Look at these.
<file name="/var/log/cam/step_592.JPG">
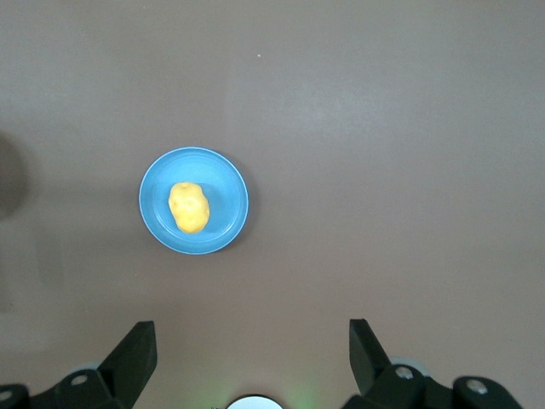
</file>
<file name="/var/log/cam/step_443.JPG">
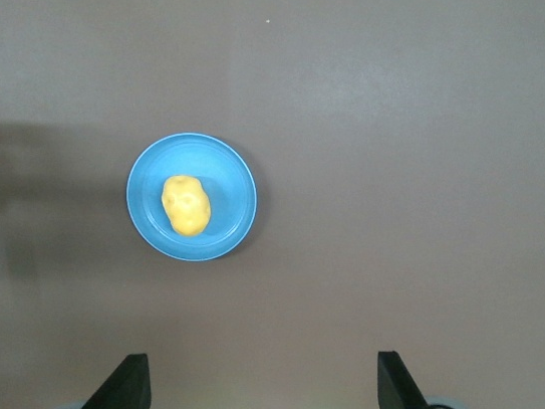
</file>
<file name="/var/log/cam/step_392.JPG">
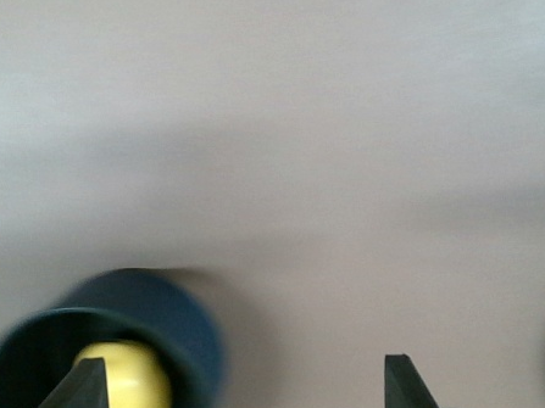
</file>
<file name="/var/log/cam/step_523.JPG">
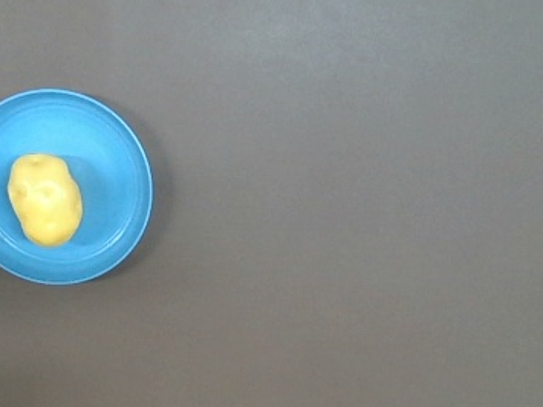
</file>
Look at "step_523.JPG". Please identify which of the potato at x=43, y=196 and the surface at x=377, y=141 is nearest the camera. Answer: the potato at x=43, y=196
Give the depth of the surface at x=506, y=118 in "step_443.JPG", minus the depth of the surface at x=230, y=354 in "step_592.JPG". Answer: -9.8cm
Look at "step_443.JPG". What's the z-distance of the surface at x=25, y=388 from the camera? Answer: 69.3cm
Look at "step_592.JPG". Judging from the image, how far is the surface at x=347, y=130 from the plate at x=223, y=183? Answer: 24.4cm
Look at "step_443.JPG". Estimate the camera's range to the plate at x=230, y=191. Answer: 60.7cm
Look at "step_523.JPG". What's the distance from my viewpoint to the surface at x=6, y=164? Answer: 57.3cm
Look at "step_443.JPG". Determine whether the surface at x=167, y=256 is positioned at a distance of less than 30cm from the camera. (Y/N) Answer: N
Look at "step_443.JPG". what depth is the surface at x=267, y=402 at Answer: 68.3cm
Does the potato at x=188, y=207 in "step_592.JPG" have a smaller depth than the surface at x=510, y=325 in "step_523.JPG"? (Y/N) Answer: Y
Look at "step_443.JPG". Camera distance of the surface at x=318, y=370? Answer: 66.7cm
